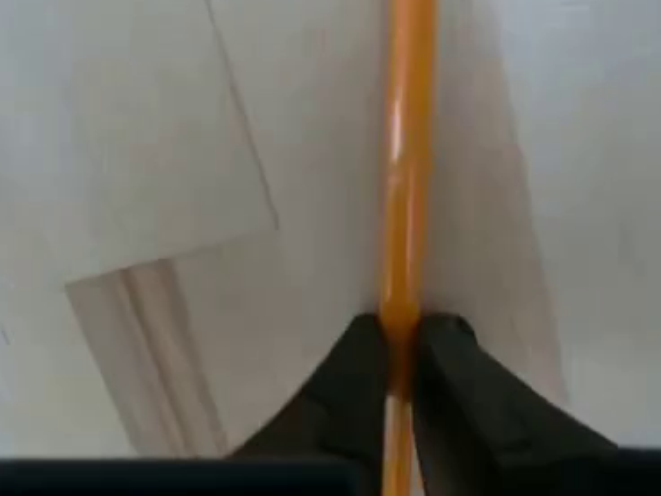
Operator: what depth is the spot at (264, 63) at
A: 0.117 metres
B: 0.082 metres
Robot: B
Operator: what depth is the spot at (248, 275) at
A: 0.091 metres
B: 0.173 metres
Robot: A
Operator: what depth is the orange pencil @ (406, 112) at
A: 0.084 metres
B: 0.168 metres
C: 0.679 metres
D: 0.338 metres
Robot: A
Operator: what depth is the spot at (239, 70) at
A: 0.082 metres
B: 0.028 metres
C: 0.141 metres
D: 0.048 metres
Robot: A
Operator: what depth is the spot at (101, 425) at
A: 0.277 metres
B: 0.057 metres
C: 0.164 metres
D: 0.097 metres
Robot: D
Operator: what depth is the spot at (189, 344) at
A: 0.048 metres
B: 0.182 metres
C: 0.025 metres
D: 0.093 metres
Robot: D
